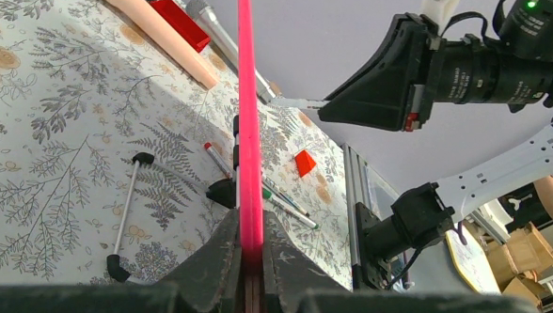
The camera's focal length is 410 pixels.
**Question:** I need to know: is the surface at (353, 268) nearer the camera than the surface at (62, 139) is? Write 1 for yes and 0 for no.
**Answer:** 0

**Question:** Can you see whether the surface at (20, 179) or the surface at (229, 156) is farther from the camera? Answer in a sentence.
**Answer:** Of the surface at (20, 179) and the surface at (229, 156), the more remote from the camera is the surface at (229, 156).

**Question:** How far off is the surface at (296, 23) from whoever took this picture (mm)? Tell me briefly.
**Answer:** The camera depth at the surface at (296, 23) is 828 millimetres.

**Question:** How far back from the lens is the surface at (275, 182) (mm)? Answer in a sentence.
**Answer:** The surface at (275, 182) has a depth from the camera of 618 millimetres.

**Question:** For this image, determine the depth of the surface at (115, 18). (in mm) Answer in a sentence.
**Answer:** The range from the camera to the surface at (115, 18) is 575 millimetres.

